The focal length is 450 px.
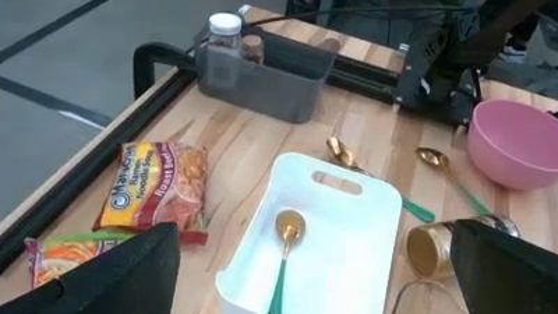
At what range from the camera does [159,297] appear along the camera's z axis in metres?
0.091

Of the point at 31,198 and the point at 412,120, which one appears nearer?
the point at 31,198

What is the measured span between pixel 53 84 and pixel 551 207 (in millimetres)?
2101

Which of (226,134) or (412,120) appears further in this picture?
(412,120)

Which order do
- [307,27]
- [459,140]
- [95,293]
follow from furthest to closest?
1. [307,27]
2. [459,140]
3. [95,293]

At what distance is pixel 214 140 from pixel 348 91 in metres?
0.260

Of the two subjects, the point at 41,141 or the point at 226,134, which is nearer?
the point at 226,134

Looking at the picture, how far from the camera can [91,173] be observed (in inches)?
20.79

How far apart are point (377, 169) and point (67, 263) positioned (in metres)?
0.399

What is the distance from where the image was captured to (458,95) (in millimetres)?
732

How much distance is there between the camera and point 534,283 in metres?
0.077

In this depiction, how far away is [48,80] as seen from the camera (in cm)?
212.4

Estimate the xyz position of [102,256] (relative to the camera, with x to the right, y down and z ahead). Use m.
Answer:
(-0.033, 0.018, 0.083)

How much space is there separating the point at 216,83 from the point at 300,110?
0.434 ft

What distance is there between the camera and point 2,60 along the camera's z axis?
218.9 cm

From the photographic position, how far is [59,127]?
1.893 m

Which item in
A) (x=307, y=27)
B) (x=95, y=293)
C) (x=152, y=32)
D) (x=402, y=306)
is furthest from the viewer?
(x=152, y=32)

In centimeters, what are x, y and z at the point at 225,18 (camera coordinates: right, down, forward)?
(-7.6, -19.5, 64.0)

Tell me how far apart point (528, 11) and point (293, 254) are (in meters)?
0.404

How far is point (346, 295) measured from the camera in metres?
0.461

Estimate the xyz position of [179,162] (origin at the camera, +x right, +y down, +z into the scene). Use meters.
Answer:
(-0.113, 0.006, 0.512)

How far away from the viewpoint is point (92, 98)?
2.072 meters

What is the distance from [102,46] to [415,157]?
85.56 inches
